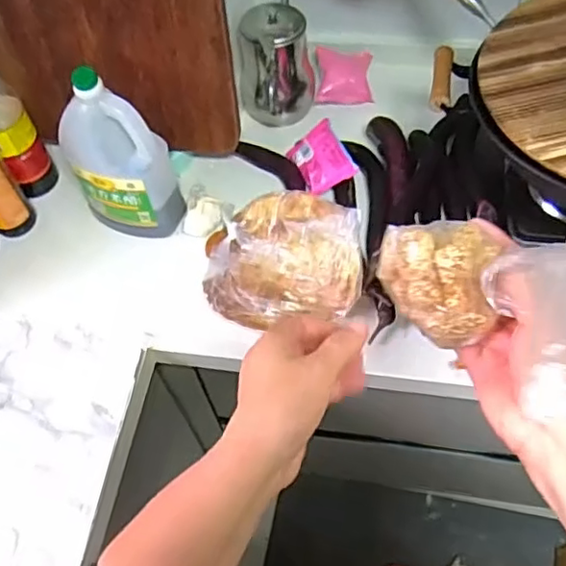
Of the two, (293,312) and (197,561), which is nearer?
(197,561)

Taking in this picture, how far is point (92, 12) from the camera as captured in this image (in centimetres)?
78.3

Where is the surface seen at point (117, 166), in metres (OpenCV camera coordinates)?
(-0.212, -0.149, 0.794)

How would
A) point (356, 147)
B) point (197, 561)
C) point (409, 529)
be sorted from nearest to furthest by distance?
1. point (197, 561)
2. point (356, 147)
3. point (409, 529)

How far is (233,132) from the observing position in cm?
89.8

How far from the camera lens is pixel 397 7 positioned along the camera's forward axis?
98.6 centimetres

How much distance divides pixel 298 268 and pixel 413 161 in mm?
233

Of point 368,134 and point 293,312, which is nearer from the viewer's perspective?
point 293,312

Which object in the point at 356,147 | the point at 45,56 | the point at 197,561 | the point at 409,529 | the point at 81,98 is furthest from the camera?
the point at 409,529

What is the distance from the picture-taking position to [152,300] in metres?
0.85

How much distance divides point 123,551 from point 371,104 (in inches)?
32.26

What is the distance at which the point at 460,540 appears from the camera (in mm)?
1329

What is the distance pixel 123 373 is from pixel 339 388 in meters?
0.41

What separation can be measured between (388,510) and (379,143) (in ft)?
2.81

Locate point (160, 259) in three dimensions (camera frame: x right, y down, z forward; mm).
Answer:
(-175, -33, 886)

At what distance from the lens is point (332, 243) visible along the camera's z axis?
0.78 metres

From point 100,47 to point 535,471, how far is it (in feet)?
2.43

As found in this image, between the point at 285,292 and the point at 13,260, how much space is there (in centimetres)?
40.4

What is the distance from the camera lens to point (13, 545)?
0.68 meters

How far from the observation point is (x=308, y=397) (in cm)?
37.1

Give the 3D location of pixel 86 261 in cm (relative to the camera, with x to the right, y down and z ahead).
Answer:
(-28.4, -3.0, 88.9)

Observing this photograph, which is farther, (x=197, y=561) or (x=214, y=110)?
(x=214, y=110)

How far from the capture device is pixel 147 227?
34.38 inches
